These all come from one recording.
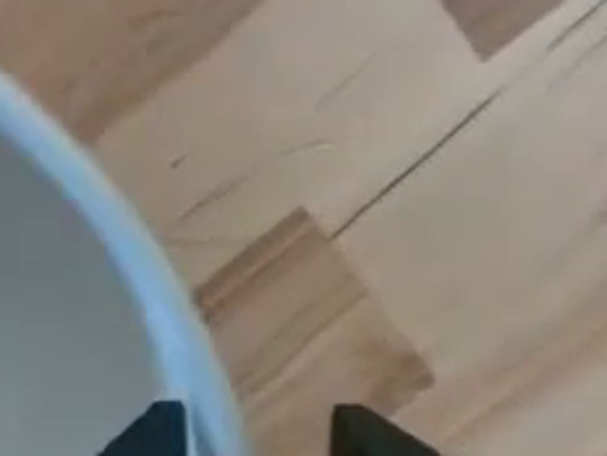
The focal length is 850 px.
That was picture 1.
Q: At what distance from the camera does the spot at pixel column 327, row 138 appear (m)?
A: Seen from the camera, the spot at pixel column 327, row 138 lies at a depth of 0.155 m.
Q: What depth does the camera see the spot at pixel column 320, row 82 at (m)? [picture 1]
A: From the lens, the spot at pixel column 320, row 82 is about 0.152 m away.
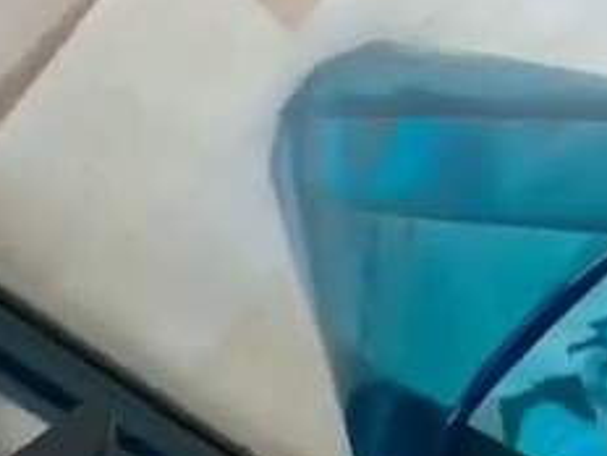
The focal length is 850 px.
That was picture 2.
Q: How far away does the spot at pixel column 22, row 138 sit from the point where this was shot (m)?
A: Seen from the camera, the spot at pixel column 22, row 138 lies at a depth of 0.226 m.
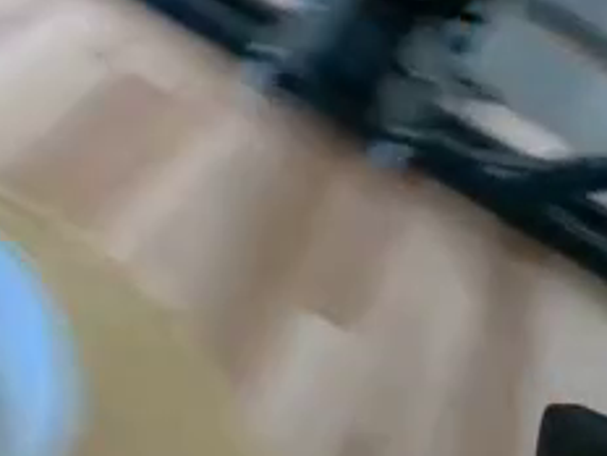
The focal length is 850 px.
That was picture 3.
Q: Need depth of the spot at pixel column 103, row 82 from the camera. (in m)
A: The image puts the spot at pixel column 103, row 82 at a depth of 0.511 m.
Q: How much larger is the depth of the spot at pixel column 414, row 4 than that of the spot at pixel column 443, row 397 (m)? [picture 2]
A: Taking the spot at pixel column 443, row 397 as the reference, the spot at pixel column 414, row 4 is farther away by 0.145 m.
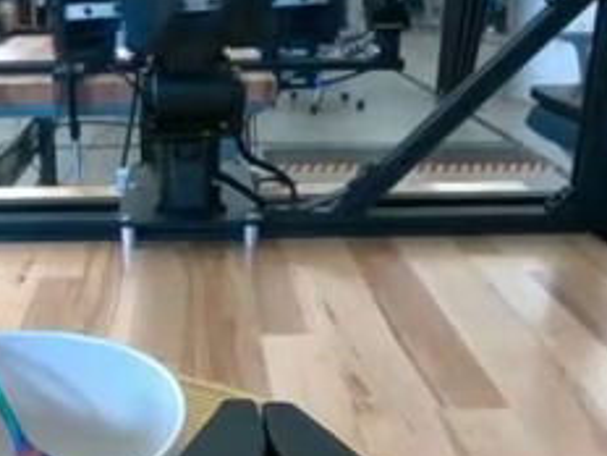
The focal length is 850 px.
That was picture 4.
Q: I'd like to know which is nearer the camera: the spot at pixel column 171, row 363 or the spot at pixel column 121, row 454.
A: Between the spot at pixel column 121, row 454 and the spot at pixel column 171, row 363, the nearer to the camera turns out to be the spot at pixel column 121, row 454.
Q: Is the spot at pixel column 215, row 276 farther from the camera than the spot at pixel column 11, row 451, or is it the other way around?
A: Of the spot at pixel column 215, row 276 and the spot at pixel column 11, row 451, the camera is farther from the spot at pixel column 215, row 276.
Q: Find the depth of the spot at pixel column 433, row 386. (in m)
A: The distance between the camera and the spot at pixel column 433, row 386 comes out to 0.509 m.
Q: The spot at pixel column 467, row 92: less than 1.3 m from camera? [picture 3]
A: yes
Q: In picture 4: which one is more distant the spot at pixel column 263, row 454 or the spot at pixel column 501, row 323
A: Of the two, the spot at pixel column 263, row 454 and the spot at pixel column 501, row 323, the farther is the spot at pixel column 501, row 323.
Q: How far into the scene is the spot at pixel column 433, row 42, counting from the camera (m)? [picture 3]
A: Relative to the camera, the spot at pixel column 433, row 42 sits at a depth of 0.582 m.
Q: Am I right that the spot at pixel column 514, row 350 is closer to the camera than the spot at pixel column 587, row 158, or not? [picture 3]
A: yes
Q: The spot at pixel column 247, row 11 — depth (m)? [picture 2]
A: From where the picture was taken, the spot at pixel column 247, row 11 is about 0.228 m away.
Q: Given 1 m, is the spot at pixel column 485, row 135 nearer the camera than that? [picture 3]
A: yes
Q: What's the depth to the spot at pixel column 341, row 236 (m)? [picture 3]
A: The distance from the camera to the spot at pixel column 341, row 236 is 0.505 m.
